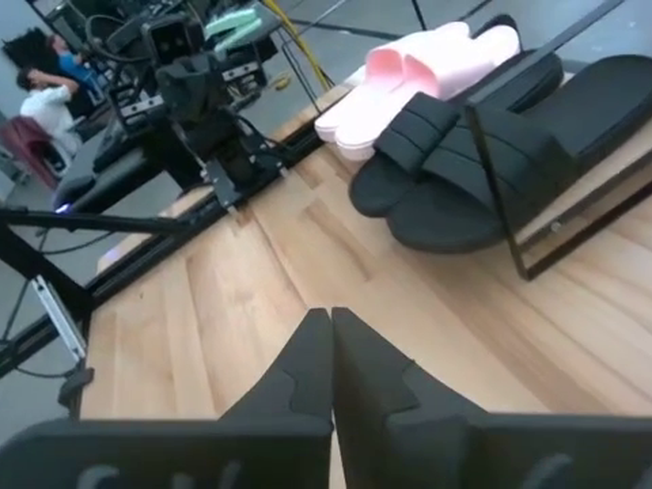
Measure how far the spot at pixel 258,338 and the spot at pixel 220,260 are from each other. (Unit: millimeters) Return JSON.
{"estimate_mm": 197}
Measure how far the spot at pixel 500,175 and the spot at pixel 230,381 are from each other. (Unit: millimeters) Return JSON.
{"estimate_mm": 334}
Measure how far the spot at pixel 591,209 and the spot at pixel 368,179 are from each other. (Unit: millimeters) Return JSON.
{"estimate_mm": 206}
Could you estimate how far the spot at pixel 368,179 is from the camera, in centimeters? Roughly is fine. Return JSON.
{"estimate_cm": 48}
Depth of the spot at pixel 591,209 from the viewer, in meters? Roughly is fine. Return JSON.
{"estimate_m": 0.41}
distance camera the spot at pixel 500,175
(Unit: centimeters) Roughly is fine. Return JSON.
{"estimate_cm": 35}
